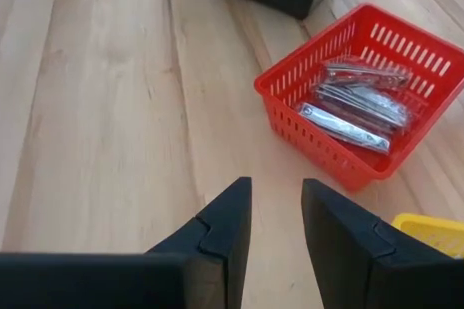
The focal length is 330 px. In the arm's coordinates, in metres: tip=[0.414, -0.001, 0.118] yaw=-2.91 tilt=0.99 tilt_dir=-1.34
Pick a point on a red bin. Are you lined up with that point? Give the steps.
Red bin: at (367, 93)
Going straight down, the gripper lands at: (268, 277)
Gap right in the image ≈ 0.092 m
Gap up in the image ≈ 0.151 m
Image right, in the arm's axes = (cos(yaw), sin(yaw)) = (cos(-2.91), sin(-2.91)) = (-0.973, -0.230)
Image up, in the arm's axes = (-sin(yaw), cos(yaw)) = (0.230, -0.973)
Move = gap right × image right + gap up × image up = 0.092 × (-0.973, -0.230) + 0.151 × (0.230, -0.973) = (-0.055, -0.168) m
Goal = tip + move = (0.414, -0.001) + (-0.055, -0.168) = (0.359, -0.169) m
Distance to move = √((-0.055)² + (-0.168)²) = 0.177 m
Lined up (within 0.02 m)? 0.177 ≥ 0.02, so no
